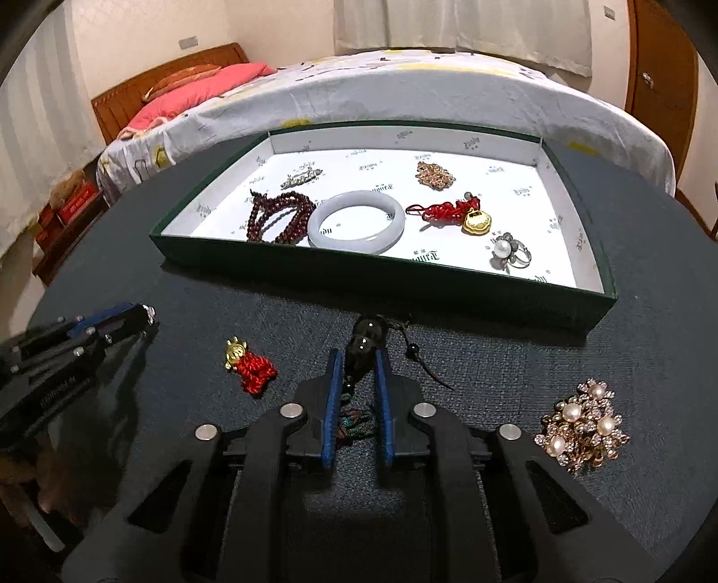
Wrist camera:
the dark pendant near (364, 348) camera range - 12.2cm.
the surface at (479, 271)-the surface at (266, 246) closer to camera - The surface at (479, 271).
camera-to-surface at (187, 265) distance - 20.0cm.
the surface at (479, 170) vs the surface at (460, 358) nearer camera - The surface at (460, 358).
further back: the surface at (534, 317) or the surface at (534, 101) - The surface at (534, 101).
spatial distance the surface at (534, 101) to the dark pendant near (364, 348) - 50.1cm.
